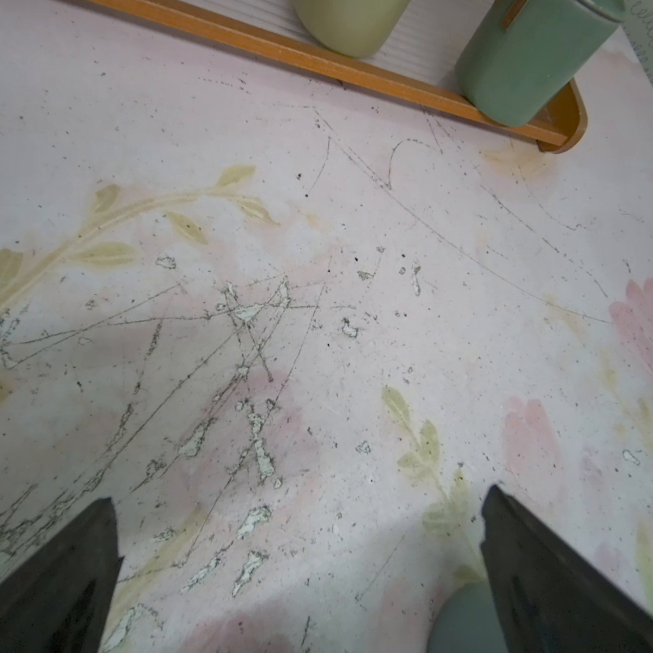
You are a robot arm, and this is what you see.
what's the in-plane offset to the green canister near (553, 16) from the tool tip's line
a: left: 6.4 in and up: 5.2 in b: left: 6.4 in and down: 5.2 in c: right: 6.4 in and up: 5.2 in d: right: 6.4 in and down: 5.2 in
c: right: 6.4 in and up: 5.2 in
I need the approach-axis distance from the fingertips to the green canister near (553, 16).
a: 13.6 in b: 9.3 in c: 19.7 in
b: 9.3 in
